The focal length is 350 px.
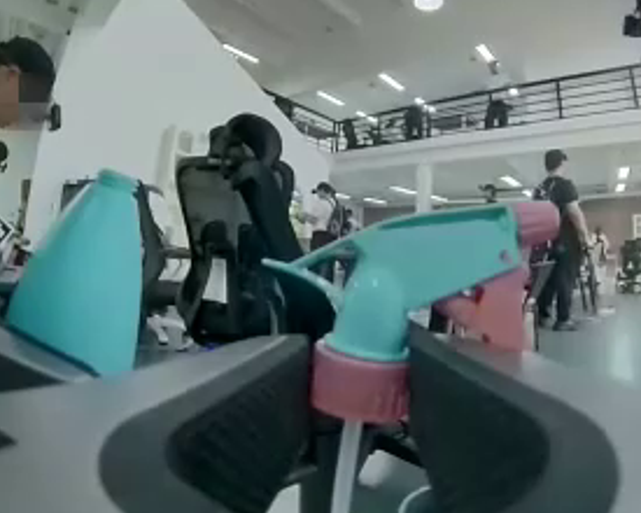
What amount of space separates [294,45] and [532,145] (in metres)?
5.899

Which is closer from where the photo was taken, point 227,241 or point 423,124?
point 227,241

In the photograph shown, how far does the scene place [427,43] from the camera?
5959 millimetres

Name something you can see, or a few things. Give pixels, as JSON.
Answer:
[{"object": "dip tube", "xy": [343, 479]}]

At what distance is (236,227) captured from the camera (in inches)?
51.87

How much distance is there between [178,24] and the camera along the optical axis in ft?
11.437

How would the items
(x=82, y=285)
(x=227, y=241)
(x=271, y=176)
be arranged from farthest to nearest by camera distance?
1. (x=227, y=241)
2. (x=271, y=176)
3. (x=82, y=285)

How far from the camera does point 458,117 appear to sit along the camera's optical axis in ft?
19.384

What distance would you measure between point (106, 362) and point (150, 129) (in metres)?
3.862

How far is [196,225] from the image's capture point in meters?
1.381

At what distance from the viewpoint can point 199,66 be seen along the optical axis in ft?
12.669

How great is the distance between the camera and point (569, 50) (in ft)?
13.937

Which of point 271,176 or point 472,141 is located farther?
point 472,141

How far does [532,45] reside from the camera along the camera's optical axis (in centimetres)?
469.6

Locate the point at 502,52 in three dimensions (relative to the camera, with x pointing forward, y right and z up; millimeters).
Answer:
(5149, 3340, 3610)

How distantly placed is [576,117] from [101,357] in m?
6.091

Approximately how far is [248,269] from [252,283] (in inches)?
2.18

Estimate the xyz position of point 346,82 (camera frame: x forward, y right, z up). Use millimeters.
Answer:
(7172, 536, 3856)
